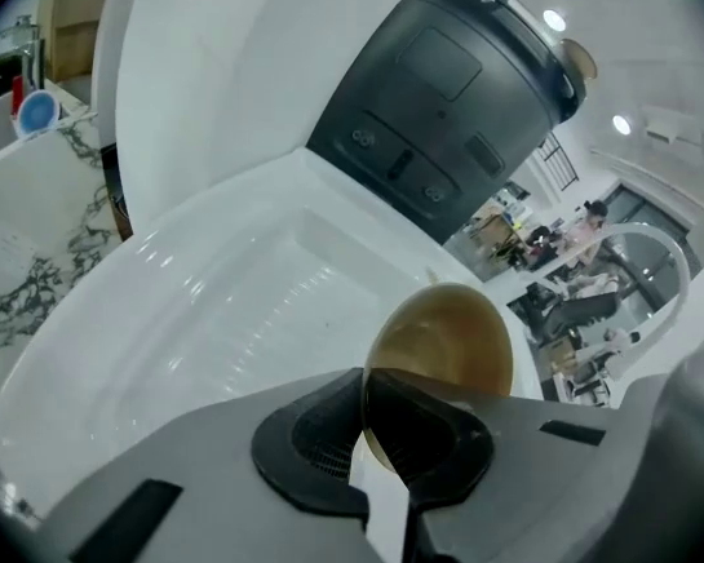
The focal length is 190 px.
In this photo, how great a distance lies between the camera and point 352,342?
23.4 cm

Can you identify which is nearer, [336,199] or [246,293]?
[246,293]

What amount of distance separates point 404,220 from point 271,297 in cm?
26.3

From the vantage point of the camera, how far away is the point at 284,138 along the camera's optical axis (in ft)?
0.781

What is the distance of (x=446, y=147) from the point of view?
14.77 inches

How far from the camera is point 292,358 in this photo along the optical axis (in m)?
0.185

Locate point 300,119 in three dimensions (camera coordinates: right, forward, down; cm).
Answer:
(-7.9, 23.3, -23.7)

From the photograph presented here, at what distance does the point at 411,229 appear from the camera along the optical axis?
0.342 metres

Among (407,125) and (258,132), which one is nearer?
(258,132)

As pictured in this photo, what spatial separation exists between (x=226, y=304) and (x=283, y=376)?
0.085 meters

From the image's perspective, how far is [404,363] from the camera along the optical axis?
0.133m

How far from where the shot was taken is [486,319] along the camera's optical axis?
0.125 metres

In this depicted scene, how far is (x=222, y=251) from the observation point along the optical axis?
6.49 inches

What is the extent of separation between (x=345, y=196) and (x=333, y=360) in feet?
0.787

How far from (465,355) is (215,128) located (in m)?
0.279

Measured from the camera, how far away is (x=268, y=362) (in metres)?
0.168

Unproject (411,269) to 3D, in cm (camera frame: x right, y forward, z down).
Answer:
(10.0, 32.0, -2.0)

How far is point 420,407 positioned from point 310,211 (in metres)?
0.256

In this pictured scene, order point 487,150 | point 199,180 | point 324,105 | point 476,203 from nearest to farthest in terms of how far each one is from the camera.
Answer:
point 199,180
point 324,105
point 487,150
point 476,203

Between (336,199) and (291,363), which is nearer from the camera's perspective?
(291,363)

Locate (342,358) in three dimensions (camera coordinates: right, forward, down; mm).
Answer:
(-11, 218, 88)

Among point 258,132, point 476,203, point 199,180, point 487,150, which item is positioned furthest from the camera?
point 476,203

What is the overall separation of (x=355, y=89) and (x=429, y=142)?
0.211m
